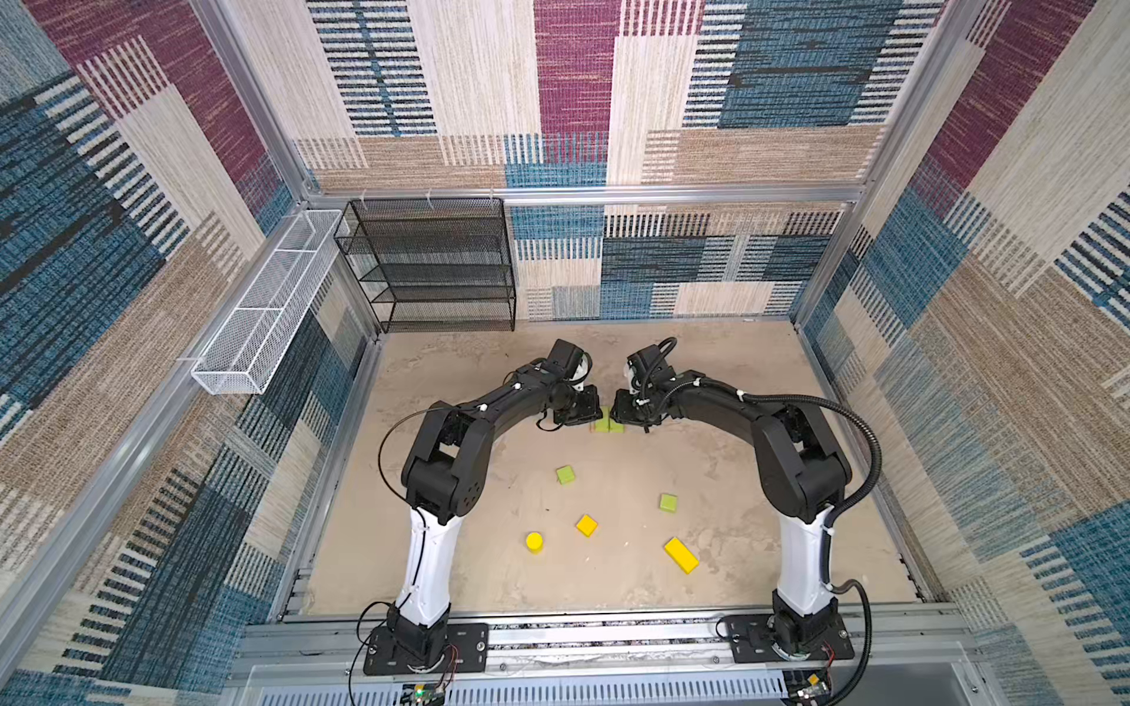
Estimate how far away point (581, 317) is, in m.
1.261
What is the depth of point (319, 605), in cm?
79.9
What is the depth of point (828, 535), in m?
0.565
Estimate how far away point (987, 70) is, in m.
0.697
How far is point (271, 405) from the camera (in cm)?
85.1
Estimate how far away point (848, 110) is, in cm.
84.9
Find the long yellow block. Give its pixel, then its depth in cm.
(675, 548), 84.6 cm
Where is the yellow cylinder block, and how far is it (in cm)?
(535, 543), 83.5 cm
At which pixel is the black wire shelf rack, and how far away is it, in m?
(423, 266), 1.126 m
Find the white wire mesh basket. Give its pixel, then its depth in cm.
(254, 331), 75.3 cm
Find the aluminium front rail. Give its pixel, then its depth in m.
(925, 657), 0.739 m
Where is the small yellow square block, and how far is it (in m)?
(587, 525), 0.873 m
